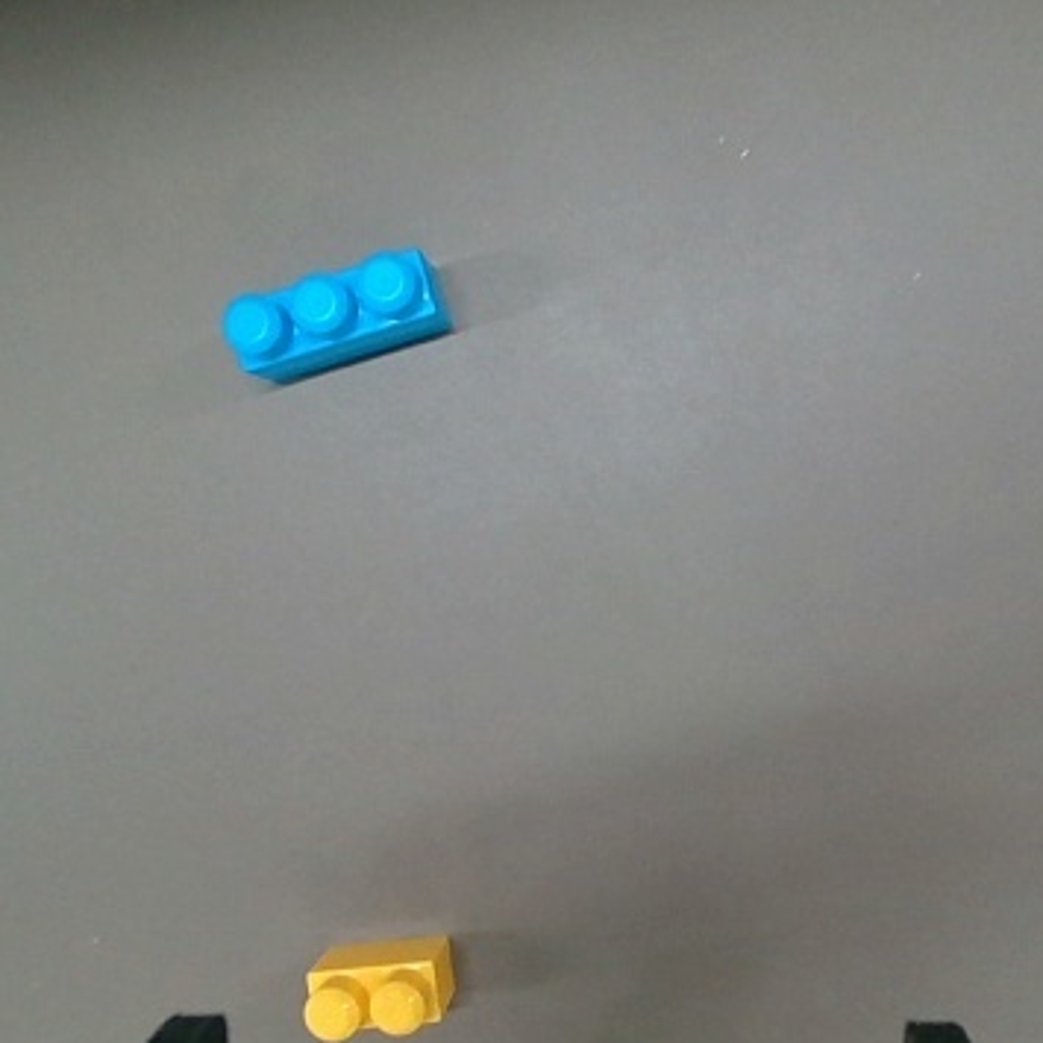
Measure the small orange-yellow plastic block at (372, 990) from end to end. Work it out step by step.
Actual size ~ 6.7 cm
Edge pixels: (310, 997), (453, 981)
Size in pixels = sqrt((453 - 310)**2 + (997 - 981)**2) = 144 px
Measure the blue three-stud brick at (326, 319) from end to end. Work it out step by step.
Actual size ~ 9.6 cm
Edge pixels: (235, 349), (437, 284)
Size in pixels = sqrt((437 - 235)**2 + (349 - 284)**2) = 212 px
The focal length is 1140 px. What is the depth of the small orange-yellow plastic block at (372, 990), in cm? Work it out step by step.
Distance from the camera = focal length * actual size / size in pixels = 1140 * 6.7 / 144 = 53.0 cm
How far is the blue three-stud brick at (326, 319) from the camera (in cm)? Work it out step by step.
Distance from the camera = focal length * actual size / size in pixels = 1140 * 9.6 / 212 = 51.6 cm
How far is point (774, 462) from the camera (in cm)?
55.9
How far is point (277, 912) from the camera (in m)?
0.583
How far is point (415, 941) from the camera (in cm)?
57.8
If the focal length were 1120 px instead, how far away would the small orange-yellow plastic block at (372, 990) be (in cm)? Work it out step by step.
Distance from the camera = focal length * actual size / size in pixels = 1120 * 6.7 / 144 = 52.1 cm
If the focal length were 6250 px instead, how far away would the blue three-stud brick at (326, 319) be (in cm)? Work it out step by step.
Distance from the camera = focal length * actual size / size in pixels = 6250 * 9.6 / 212 = 283.0 cm
